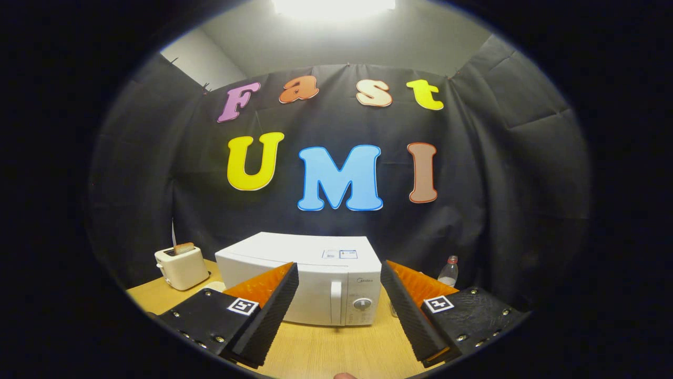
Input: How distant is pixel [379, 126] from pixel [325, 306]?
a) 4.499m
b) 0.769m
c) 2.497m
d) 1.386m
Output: b
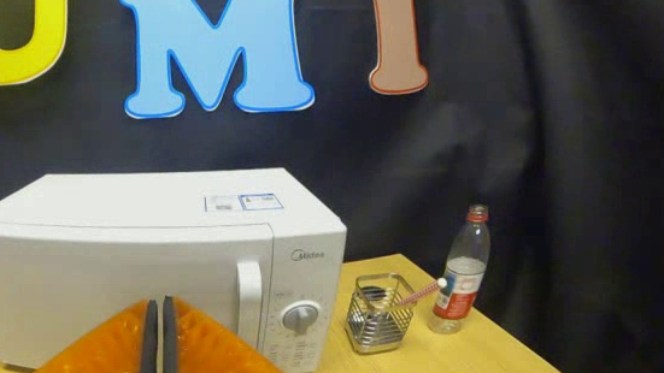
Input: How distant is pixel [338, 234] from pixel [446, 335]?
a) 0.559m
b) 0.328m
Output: b
